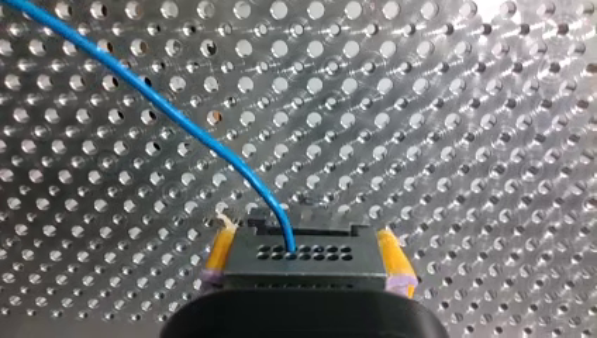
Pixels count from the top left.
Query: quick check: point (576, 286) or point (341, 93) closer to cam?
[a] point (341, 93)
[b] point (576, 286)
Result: [a]
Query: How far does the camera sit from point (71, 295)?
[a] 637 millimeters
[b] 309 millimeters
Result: [b]
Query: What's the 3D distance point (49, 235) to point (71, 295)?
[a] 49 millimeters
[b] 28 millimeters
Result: [a]
